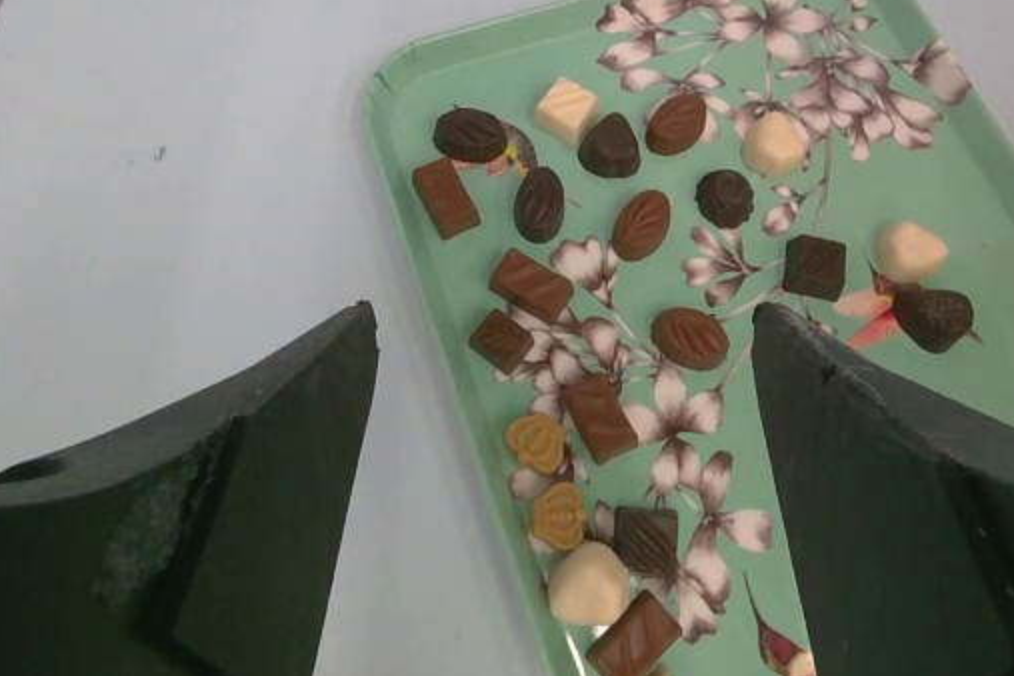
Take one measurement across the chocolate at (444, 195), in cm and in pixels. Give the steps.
Actual size ≈ 3.5 cm
Opposite edges: (428, 165), (462, 230)
Apparent size = √((462 - 428)² + (230 - 165)²) = 73 px
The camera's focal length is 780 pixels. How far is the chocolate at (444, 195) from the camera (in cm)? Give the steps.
Distance = focal length · actual size / apparent size = 780 · 3.5 / 73 = 37.4 cm
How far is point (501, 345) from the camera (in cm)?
34.5
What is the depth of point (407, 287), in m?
0.361
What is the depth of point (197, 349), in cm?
34.2
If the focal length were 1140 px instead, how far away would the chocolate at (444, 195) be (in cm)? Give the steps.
Distance = focal length · actual size / apparent size = 1140 · 3.5 / 73 = 54.7 cm
